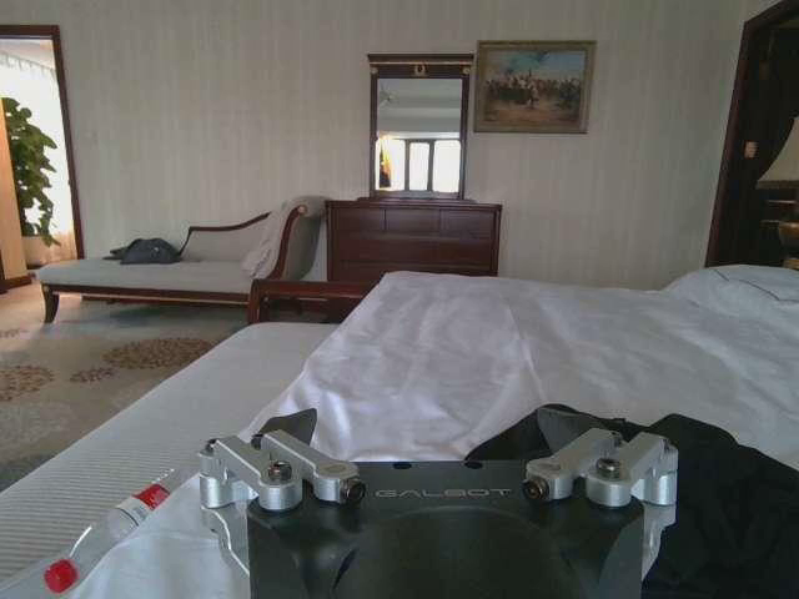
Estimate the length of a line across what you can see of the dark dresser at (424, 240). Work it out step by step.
Actual span ≈ 111.7 cm
Edges: (328, 240), (498, 240)
Span in pixels = 498 - 328 = 170 px
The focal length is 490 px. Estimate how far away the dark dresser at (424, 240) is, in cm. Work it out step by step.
Depth = focal length × actual span / span in pixels = 490 × 111.7 / 170 = 322.0 cm
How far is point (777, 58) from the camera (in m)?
3.033
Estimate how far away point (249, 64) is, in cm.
351.6
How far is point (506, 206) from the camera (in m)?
3.580
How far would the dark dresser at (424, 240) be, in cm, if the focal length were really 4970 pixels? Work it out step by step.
Depth = focal length × actual span / span in pixels = 4970 × 111.7 / 170 = 3265.6 cm
